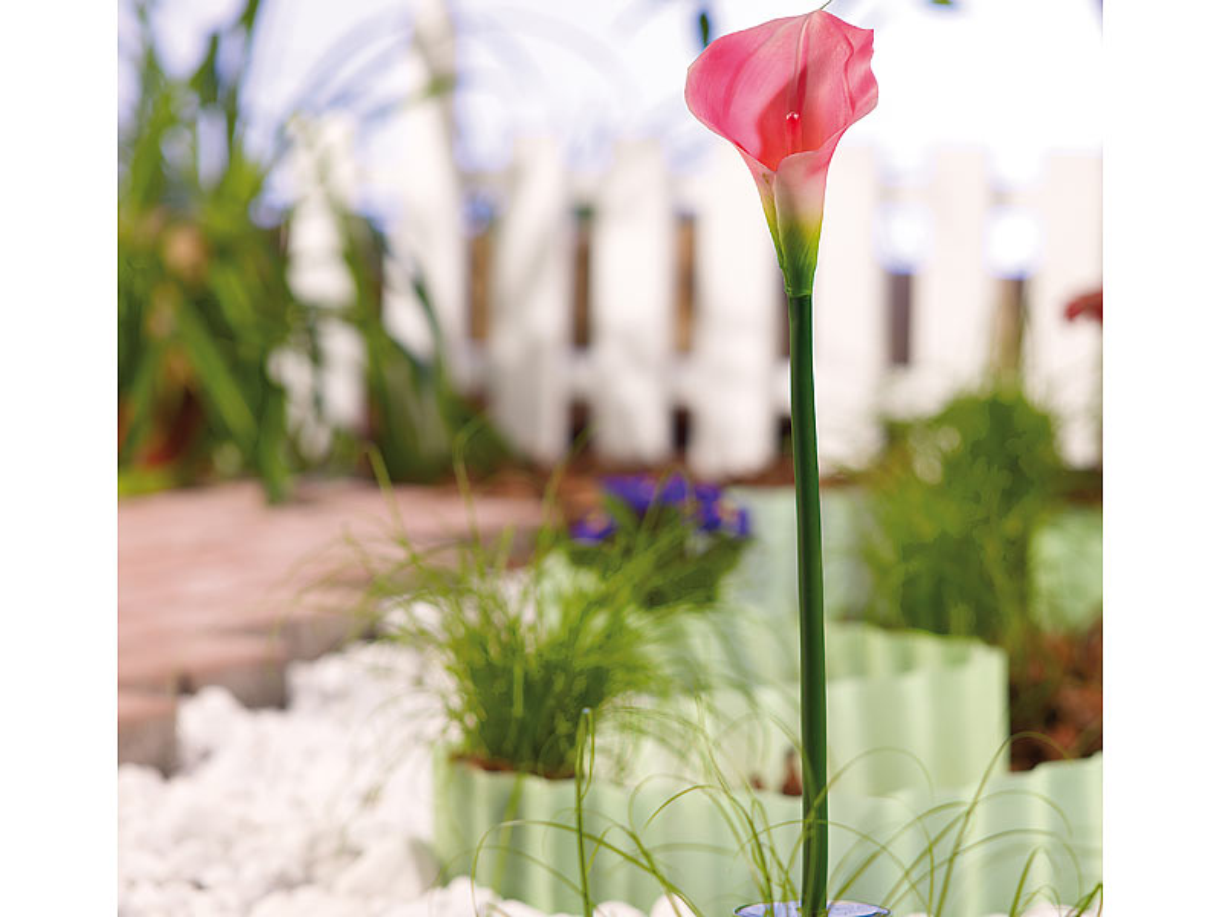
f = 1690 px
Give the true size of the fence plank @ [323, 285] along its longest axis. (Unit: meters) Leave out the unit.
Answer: 0.52
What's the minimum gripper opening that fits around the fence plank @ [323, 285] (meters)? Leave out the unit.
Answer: 0.10
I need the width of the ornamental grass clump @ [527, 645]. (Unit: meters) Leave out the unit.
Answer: 0.26
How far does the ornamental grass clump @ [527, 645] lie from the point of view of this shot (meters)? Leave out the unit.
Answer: 1.27
